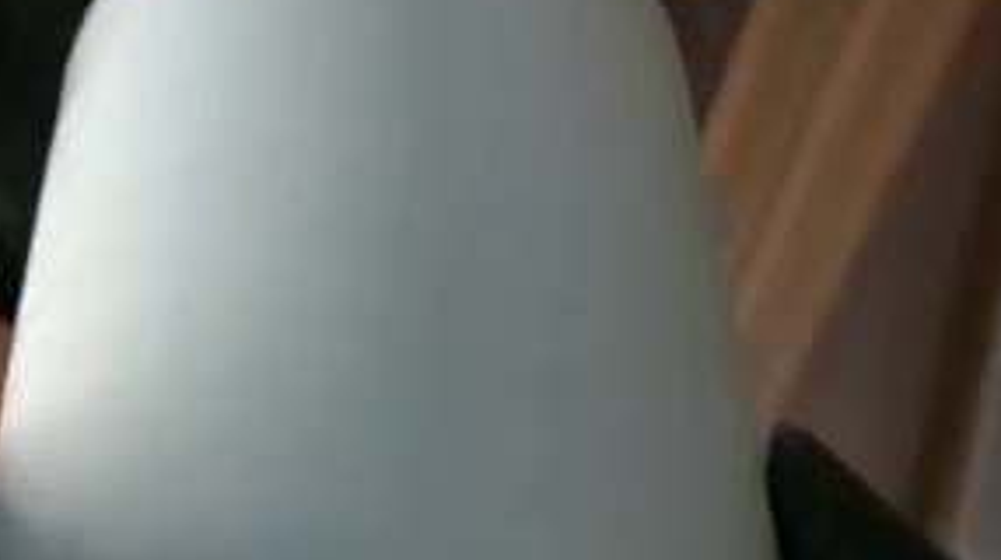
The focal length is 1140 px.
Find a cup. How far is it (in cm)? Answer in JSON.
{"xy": [365, 309], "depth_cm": 7.6}
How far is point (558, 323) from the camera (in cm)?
7.8
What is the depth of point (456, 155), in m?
0.085
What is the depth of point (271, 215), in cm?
8.2
